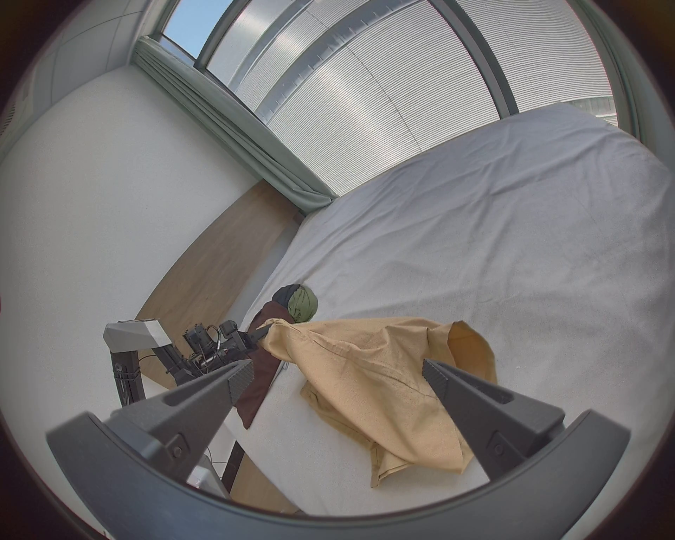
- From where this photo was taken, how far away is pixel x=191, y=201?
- ~0.924 m
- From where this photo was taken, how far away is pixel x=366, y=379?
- ~0.233 m
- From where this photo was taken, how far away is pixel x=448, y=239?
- ~0.396 m
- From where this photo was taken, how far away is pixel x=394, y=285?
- ~0.426 m
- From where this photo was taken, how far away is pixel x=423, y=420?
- ~0.160 m
